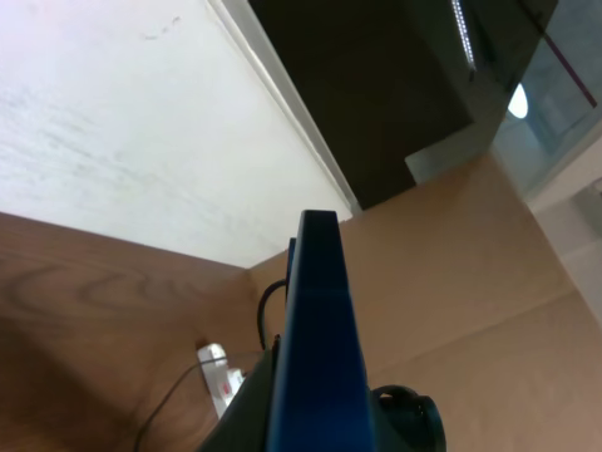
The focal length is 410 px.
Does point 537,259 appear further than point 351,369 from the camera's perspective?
Yes

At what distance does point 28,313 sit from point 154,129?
0.840 feet

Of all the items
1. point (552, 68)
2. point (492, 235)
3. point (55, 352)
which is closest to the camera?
point (55, 352)

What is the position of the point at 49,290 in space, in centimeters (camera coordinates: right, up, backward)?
(-31.6, -8.1, -51.4)

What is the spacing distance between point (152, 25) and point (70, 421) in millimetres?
426

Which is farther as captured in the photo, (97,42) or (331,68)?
(331,68)

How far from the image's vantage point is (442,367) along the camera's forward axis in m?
1.010

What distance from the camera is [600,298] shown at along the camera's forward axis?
2.988 metres

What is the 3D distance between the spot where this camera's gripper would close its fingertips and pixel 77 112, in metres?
0.402

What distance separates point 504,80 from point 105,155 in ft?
2.724

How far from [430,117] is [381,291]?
0.463 meters

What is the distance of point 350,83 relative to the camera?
2.205ft

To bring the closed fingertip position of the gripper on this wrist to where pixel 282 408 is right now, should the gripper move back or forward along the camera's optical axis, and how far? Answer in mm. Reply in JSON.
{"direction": "back", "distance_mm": 37}

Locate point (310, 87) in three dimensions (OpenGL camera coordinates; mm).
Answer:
(15, 217, -636)

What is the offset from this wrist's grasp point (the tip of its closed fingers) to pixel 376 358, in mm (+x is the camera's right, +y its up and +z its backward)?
(199, -314, -969)

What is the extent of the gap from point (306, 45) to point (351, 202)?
0.568 meters

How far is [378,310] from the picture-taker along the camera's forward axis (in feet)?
3.561

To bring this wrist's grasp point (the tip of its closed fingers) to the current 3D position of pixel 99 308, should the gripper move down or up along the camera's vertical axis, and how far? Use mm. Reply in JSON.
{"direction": "down", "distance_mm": 83}

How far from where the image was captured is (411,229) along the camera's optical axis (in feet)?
3.591

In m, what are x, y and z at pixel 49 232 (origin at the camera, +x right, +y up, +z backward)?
(-0.344, -0.009, -0.558)

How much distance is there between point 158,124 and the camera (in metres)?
0.465

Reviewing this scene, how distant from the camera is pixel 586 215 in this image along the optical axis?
3106 millimetres

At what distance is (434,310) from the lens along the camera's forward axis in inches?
40.90

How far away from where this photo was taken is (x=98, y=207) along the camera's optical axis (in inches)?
22.83

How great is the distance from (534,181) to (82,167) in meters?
2.925

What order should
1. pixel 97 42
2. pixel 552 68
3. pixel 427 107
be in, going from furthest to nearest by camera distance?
pixel 552 68, pixel 427 107, pixel 97 42

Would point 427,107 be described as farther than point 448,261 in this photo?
No
